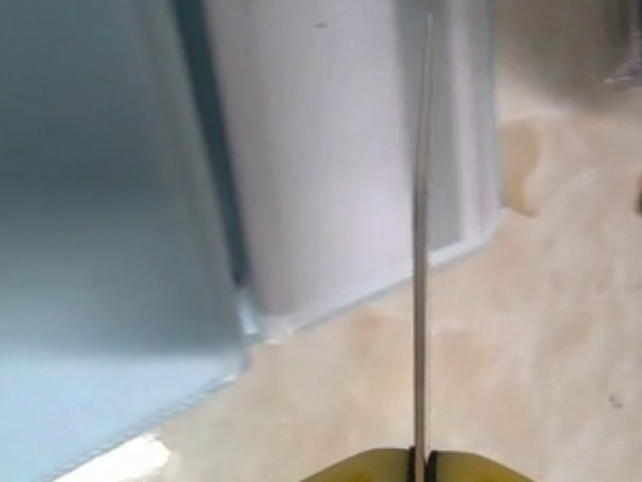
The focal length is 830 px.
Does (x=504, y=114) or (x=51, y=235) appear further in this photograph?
(x=504, y=114)

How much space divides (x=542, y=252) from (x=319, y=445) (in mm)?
92

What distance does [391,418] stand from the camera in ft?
0.68

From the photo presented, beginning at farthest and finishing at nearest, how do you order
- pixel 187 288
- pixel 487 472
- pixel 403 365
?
1. pixel 403 365
2. pixel 187 288
3. pixel 487 472

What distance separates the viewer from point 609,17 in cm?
23.3

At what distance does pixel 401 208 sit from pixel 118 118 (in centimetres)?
6.1

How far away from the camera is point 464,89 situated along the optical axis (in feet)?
0.55

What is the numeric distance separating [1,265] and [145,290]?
0.02m

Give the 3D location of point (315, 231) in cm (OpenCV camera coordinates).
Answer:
(-0.1, -0.2, 15.6)

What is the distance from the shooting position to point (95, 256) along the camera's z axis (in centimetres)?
13.1

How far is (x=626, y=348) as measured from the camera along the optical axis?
295 mm

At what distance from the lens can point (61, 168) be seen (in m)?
0.12

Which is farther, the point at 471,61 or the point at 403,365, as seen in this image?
the point at 403,365

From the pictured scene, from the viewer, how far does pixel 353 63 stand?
0.15 m

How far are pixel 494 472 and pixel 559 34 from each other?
166 millimetres

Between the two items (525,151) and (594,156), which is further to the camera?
(594,156)

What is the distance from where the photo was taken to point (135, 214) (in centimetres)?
13.4

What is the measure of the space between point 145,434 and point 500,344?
0.372 ft

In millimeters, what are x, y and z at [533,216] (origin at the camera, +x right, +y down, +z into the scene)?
(61, -7, 233)

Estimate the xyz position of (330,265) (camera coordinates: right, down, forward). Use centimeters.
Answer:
(0.2, 0.5, 16.0)

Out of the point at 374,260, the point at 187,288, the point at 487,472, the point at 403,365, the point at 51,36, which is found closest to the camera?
the point at 487,472

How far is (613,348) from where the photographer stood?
0.29 m
